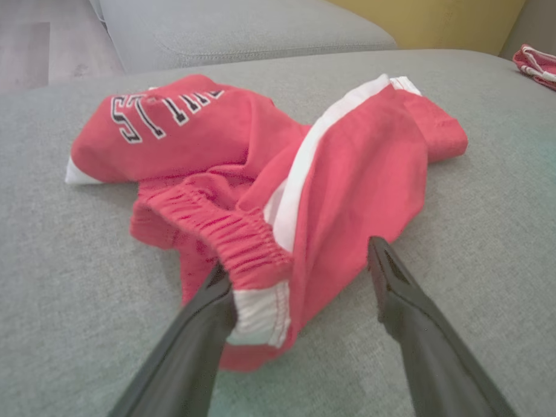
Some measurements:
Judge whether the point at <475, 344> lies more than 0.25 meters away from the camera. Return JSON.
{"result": false}
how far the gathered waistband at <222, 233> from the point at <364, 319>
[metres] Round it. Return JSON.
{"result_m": 0.08}
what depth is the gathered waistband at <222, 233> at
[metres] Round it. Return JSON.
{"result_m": 0.10}
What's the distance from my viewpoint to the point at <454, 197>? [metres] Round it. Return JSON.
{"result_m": 0.19}
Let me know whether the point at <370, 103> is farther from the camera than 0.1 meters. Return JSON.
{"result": true}
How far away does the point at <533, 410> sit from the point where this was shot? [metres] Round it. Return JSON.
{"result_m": 0.12}
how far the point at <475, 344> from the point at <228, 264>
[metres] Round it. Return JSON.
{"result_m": 0.13}
